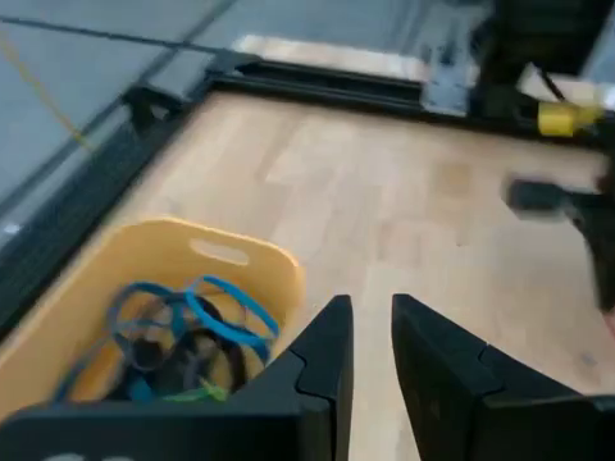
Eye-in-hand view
How far is point <156, 37> from me, looking through this camera in centimetres? Digits only.
254.7
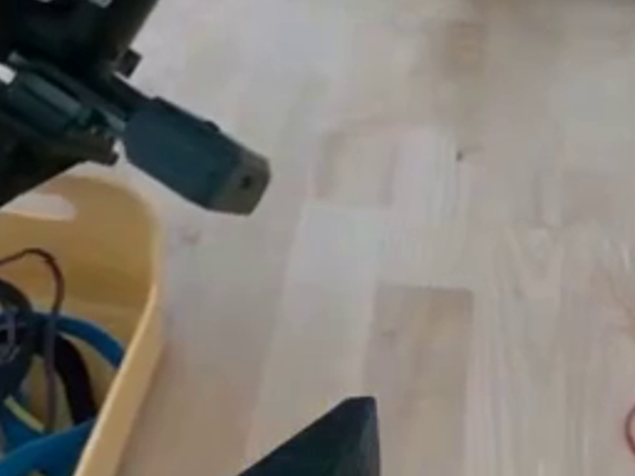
How far is point <445, 192> from me, looking through this camera in centimetres? Digits only.
43.4
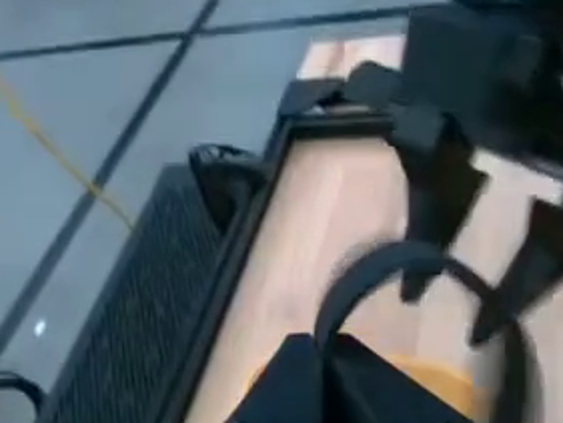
How far is point <291, 133> from me, looking through this camera in centimetres? Digits only.
66.2
